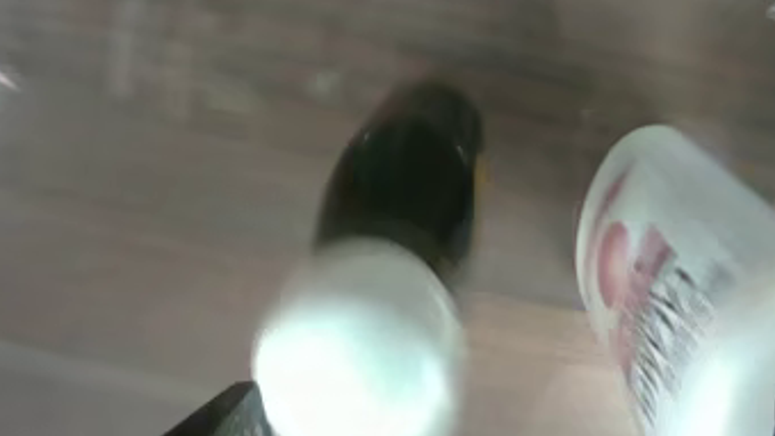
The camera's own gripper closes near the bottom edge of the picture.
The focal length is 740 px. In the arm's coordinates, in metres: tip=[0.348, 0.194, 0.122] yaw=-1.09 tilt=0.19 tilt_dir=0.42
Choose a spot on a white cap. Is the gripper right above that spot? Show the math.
White cap: at (359, 341)
Where the gripper would land: (489, 167)
Gap right in the picture ≈ -0.019 m
Gap up in the picture ≈ 0.004 m
Picture right, in the arm's axes = (cos(yaw), sin(yaw)) = (cos(-1.09), sin(-1.09)) = (0.462, -0.887)
Picture up, in the arm's axes = (-sin(yaw), cos(yaw)) = (0.887, 0.462)
Move = gap right * picture right + gap up * picture up = -0.019 * (0.462, -0.887) + 0.004 * (0.887, 0.462) = (-0.005, 0.019) m
Goal = tip + move = (0.348, 0.194) + (-0.005, 0.019) = (0.343, 0.213) m
Length of the move = sqrt((-0.005)^2 + 0.019^2) = 0.01965 m
Lined up (within 0.02 m)? 0.01965 < 0.02, so yes
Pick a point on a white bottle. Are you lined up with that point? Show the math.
White bottle: at (719, 302)
Where the gripper would land: (489, 167)
Gap right in the picture ≈ 0.040 m
Gap up in the picture ≈ 0.001 m
Picture right, in the arm's axes = (cos(yaw), sin(yaw)) = (cos(-1.09), sin(-1.09)) = (0.462, -0.887)
Picture up, in the arm's axes = (-sin(yaw), cos(yaw)) = (0.887, 0.462)
Move = gap right * picture right + gap up * picture up = 0.040 * (0.462, -0.887) + 0.001 * (0.887, 0.462) = (0.019, -0.035) m
Goal = tip + move = (0.348, 0.194) + (0.019, -0.035) = (0.367, 0.159) m
Length of the move = sqrt(0.019^2 + (-0.035)^2) = 0.040 m
Lined up (within 0.02 m)? 0.040 >= 0.02, so no
